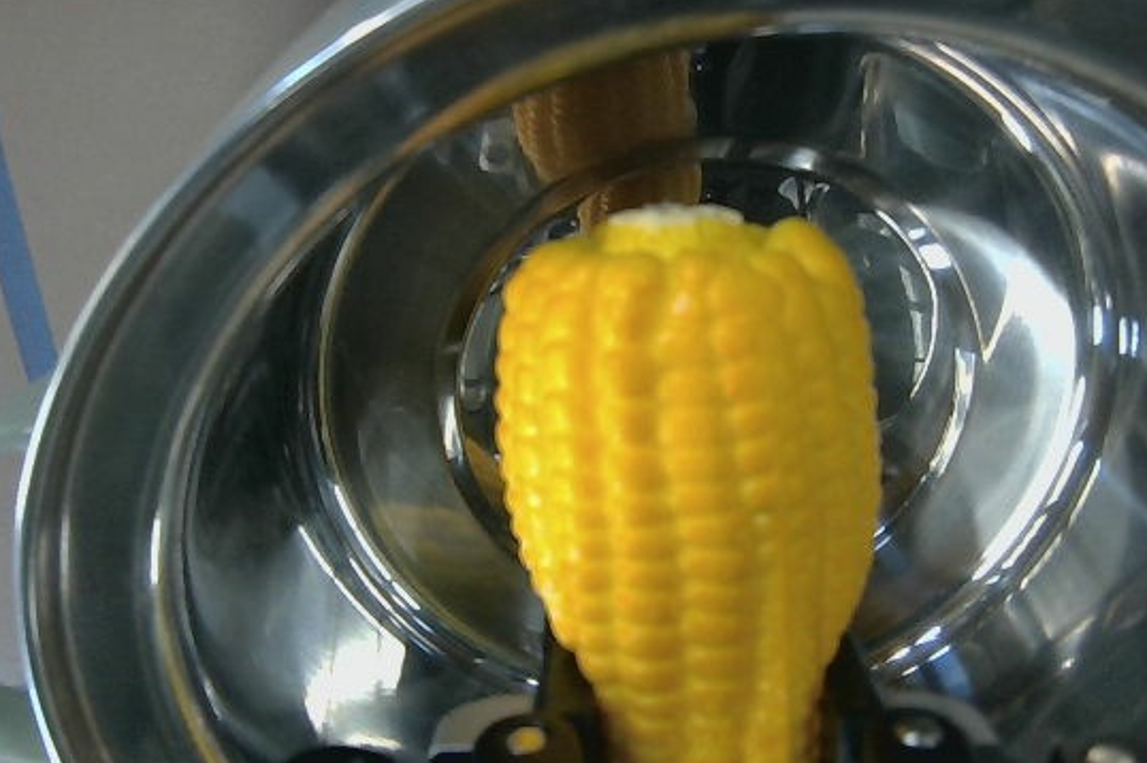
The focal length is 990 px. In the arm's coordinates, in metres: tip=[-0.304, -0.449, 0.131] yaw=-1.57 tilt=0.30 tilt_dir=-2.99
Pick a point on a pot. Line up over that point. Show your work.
Pot: at (1045, 303)
Spot straight below the gripper: (634, 318)
Offset right in the image ≈ 0.094 m
Offset up in the image ≈ 0.023 m
Image right, in the arm's axes = (cos(yaw), sin(yaw)) = (cos(-1.57), sin(-1.57)) = (0.001, -1.000)
Image up, in the arm's axes = (-sin(yaw), cos(yaw)) = (1.000, 0.001)
Move = offset right × image right + offset up × image up = 0.094 × (0.001, -1.000) + 0.023 × (1.000, 0.001) = (0.023, -0.094) m
Goal = tip + move = (-0.304, -0.449) + (0.023, -0.094) = (-0.281, -0.543) m
Length of the move = √(0.023² + (-0.094)²) = 0.097 m
Lined up before the move (within 0.02 m)? 0.097 ≥ 0.02, so no
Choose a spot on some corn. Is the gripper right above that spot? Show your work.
Corn: at (689, 420)
Spot straight below the gripper: (634, 318)
Offset right in the image ≈ -0.003 m
Offset up in the image ≈ 0.055 m, after correcting for the viewing angle (in raw pixels, the point is below the landing spot)
Image right, in the arm's axes = (cos(yaw), sin(yaw)) = (cos(-1.57), sin(-1.57)) = (0.001, -1.000)
Image up, in the arm's axes = (-sin(yaw), cos(yaw)) = (1.000, 0.001)
Move = offset right × image right + offset up × image up = -0.003 × (0.001, -1.000) + 0.055 × (1.000, 0.001) = (0.055, 0.003) m
Goal = tip + move = (-0.304, -0.449) + (0.055, 0.003) = (-0.249, -0.446) m
Length of the move = √(0.055² + 0.003²) = 0.055 m
Lined up (within 0.02 m)? 0.055 ≥ 0.02, so no
